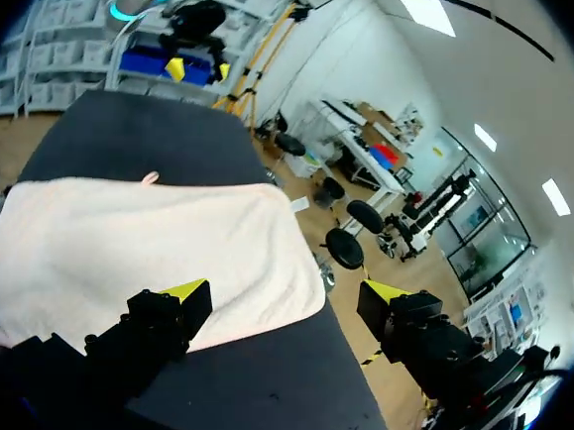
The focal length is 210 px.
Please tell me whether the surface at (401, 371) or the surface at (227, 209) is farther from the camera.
Between the surface at (401, 371) and the surface at (227, 209), the greater distance from the camera belongs to the surface at (401, 371).

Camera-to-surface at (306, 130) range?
The surface at (306, 130) has a depth from the camera of 262.6 centimetres.

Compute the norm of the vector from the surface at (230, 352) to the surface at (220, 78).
As the crow flies, the surface at (230, 352) to the surface at (220, 78) is 47.0 centimetres.

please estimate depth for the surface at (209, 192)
The z-distance from the camera to the surface at (209, 192) is 42.5 centimetres.

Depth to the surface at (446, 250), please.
The z-distance from the camera to the surface at (446, 250) is 343.7 centimetres.

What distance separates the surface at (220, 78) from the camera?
In this image, the depth of the surface at (220, 78) is roughly 32.4 centimetres.

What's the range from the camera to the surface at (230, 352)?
Looking through the camera, the surface at (230, 352) is about 25.0 centimetres away.

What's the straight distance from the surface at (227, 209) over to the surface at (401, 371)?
The estimated distance from the surface at (401, 371) to the surface at (227, 209) is 180.6 centimetres.

